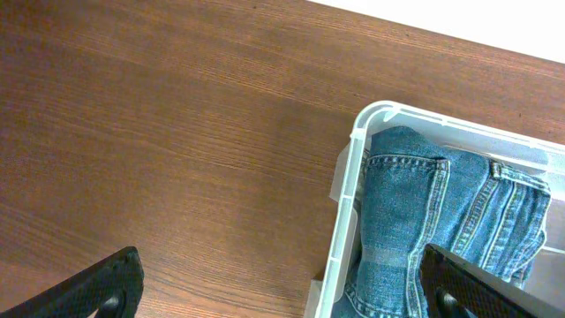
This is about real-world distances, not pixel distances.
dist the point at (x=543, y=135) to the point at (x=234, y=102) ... 0.429 metres
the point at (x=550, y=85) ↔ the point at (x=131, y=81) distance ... 0.583 metres
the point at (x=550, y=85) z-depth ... 0.408 metres
